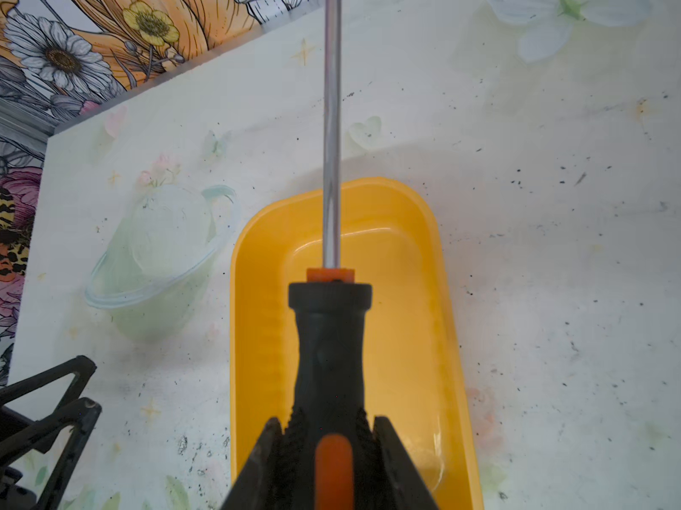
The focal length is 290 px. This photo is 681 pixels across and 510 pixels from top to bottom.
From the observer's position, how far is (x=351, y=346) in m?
0.088

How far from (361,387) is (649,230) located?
0.261 metres

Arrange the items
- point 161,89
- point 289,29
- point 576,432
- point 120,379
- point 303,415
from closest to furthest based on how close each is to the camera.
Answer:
point 303,415 < point 576,432 < point 120,379 < point 289,29 < point 161,89

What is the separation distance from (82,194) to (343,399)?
0.580 metres

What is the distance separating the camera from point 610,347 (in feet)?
0.668

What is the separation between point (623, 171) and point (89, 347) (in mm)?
609

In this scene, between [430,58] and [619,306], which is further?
[430,58]

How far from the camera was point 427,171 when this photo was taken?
0.912 feet

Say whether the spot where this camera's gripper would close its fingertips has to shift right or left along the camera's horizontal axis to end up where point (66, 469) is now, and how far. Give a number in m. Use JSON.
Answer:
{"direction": "left", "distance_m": 0.171}

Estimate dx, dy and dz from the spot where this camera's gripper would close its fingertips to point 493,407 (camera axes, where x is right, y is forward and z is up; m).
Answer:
(0.117, 0.121, -0.053)

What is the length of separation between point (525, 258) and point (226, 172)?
335 millimetres

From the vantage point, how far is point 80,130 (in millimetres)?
498

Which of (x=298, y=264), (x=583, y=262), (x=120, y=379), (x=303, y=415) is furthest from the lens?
(x=120, y=379)

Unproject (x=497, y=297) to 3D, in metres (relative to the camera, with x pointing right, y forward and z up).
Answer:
(0.123, 0.229, -0.031)

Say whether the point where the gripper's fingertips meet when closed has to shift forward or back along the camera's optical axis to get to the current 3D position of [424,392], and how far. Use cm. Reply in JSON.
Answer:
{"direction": "forward", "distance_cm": 14.3}

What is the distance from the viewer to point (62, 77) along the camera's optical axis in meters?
0.455

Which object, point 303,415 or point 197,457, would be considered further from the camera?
point 197,457

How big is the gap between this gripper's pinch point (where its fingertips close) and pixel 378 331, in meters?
0.169

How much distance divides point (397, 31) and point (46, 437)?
448 millimetres

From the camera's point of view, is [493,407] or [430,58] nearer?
[493,407]

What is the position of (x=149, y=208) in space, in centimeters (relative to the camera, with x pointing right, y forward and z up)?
(-26.9, 39.3, 6.1)

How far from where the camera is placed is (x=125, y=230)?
40.1 cm

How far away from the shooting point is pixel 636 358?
199mm

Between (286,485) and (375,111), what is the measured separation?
1.033 feet

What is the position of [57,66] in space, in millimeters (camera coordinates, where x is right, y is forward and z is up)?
(-446, 440, 277)

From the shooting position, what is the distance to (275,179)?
33.4cm

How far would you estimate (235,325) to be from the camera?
0.228 m
